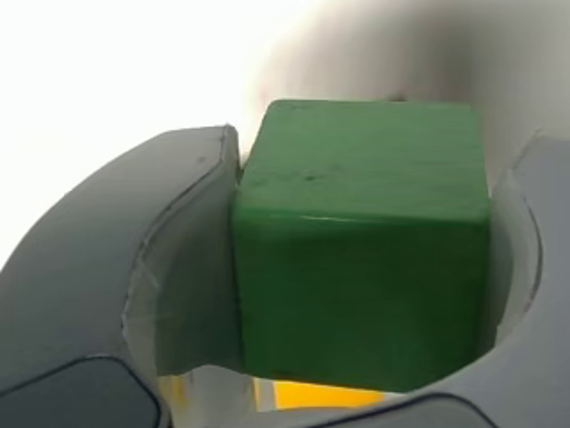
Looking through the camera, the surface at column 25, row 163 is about 30.3 cm away.
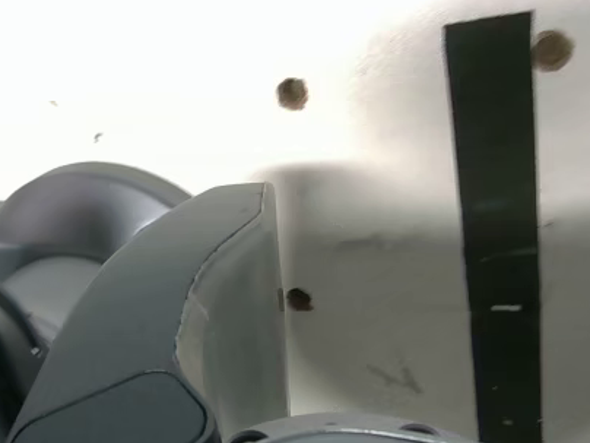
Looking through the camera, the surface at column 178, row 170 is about 17.5 cm away.
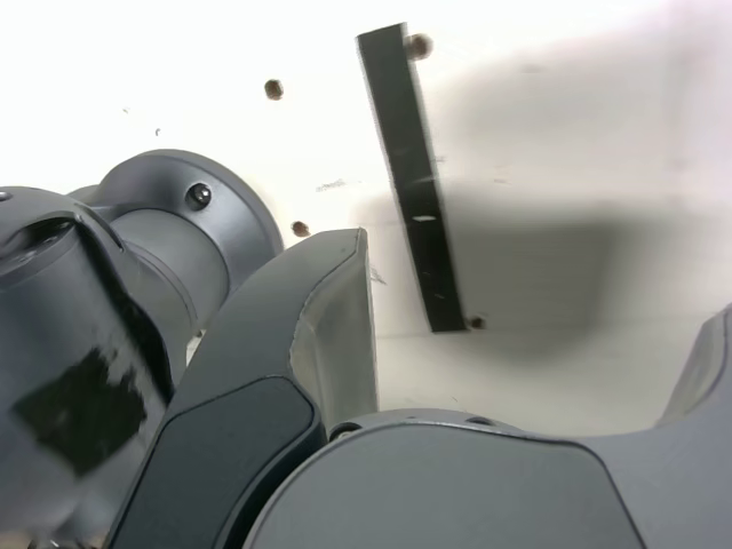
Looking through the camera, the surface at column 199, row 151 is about 21.4 cm away.
